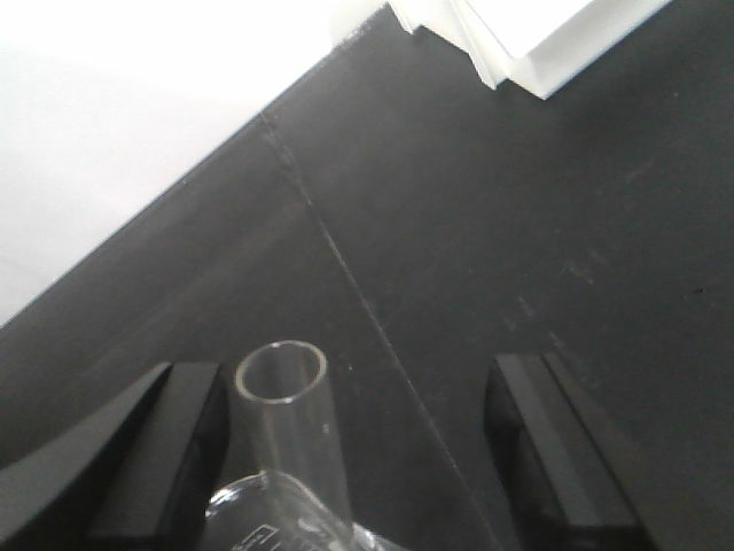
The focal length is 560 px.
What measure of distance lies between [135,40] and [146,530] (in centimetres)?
50.8

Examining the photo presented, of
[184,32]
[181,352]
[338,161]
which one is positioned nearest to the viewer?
[181,352]

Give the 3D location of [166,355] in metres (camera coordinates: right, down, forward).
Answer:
(-0.144, 0.079, 0.443)

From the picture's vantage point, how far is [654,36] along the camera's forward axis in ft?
1.120

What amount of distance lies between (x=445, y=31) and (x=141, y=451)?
421mm

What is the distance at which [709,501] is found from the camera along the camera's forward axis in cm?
20.0

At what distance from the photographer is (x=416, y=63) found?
481 millimetres

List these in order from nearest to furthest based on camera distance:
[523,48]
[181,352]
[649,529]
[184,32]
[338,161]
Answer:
[649,529], [523,48], [181,352], [338,161], [184,32]

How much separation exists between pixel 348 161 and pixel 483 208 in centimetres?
14.9

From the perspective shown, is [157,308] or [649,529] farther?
[157,308]

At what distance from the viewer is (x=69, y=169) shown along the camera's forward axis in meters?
0.540

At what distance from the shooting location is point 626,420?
23.0cm

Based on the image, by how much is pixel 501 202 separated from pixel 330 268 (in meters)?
0.124

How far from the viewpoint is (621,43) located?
35.2 cm

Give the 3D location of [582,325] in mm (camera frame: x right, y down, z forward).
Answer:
(106, 33, 264)

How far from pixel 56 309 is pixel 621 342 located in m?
0.556

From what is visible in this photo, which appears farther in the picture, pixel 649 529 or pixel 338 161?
pixel 338 161

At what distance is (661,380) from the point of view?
0.761 feet

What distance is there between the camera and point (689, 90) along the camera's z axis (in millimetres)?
307

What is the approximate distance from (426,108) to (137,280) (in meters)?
0.314

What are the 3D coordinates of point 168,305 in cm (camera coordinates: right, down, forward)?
(-15.8, 4.5, 48.5)

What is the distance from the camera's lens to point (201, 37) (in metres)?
0.513

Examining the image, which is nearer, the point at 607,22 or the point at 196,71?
the point at 607,22
